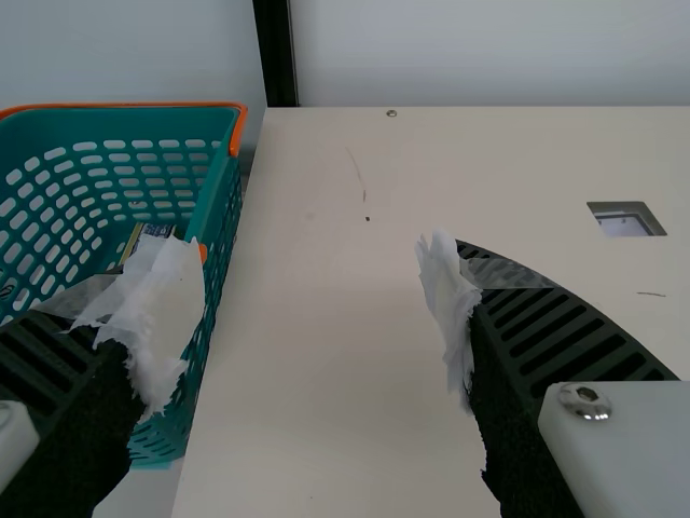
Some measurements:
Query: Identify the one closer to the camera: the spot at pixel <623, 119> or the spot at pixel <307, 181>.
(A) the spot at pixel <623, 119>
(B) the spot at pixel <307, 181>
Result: B
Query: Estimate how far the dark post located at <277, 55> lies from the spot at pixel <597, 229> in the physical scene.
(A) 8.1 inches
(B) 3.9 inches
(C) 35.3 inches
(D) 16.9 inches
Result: D
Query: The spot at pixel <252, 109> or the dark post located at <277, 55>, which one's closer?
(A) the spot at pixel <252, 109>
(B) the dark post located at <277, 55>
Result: B
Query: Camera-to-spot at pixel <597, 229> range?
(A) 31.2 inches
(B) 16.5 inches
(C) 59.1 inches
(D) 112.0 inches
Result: B
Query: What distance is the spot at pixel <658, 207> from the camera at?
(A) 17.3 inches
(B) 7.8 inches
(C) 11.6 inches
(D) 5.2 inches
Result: A
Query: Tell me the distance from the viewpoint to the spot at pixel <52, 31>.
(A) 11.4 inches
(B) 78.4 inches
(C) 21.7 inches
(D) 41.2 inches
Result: C
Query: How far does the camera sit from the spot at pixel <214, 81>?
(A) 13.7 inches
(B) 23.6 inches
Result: B
